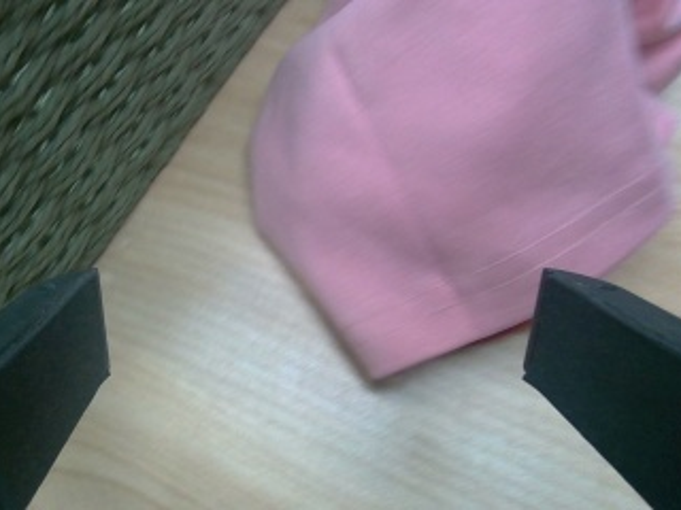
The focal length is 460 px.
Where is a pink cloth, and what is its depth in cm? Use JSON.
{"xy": [462, 132], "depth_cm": 12.4}
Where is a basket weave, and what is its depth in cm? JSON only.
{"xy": [15, 109], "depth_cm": 11.3}
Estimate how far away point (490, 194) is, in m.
0.125
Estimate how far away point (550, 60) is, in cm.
11.7
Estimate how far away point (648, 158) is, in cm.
12.8
